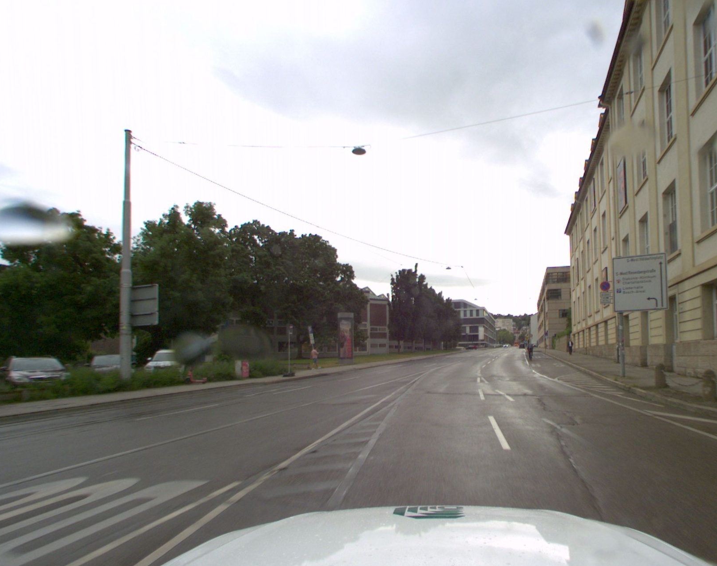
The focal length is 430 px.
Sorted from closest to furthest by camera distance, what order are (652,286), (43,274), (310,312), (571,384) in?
(571,384), (652,286), (43,274), (310,312)

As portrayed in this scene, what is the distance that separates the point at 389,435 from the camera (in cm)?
710

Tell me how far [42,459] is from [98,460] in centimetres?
113

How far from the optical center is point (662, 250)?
51.1 feet

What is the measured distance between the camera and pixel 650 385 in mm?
11093

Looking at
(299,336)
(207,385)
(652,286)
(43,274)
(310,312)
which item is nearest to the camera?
(652,286)

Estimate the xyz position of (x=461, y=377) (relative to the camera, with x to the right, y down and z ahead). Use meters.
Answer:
(4.91, 4.36, 19.22)

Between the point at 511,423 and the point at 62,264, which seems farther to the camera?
the point at 62,264

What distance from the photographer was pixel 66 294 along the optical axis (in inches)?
1267

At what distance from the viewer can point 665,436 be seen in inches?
232

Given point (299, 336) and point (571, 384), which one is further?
point (299, 336)

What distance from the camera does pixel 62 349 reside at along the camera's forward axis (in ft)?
123

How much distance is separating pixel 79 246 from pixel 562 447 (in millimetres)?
33970

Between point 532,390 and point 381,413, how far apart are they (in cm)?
604

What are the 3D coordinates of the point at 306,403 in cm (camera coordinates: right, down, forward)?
(-148, 357, 1281)

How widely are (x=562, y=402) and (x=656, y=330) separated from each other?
12.5 m

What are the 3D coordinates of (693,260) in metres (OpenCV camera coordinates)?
(12.50, -0.92, 14.53)

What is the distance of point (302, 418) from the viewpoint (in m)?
9.65

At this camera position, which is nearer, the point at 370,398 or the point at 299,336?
the point at 370,398

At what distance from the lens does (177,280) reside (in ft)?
104

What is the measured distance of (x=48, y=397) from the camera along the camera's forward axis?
52.2ft

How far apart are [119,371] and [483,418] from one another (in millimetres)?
15756

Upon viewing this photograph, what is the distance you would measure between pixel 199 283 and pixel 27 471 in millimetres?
26553
